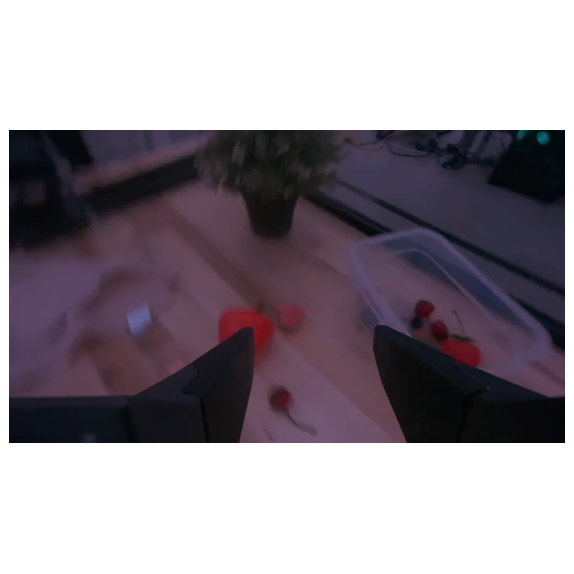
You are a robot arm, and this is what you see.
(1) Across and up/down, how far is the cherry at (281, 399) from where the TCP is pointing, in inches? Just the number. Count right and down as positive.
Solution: (-0.6, 5.5)
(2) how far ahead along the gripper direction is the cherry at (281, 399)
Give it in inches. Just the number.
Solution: 4.7
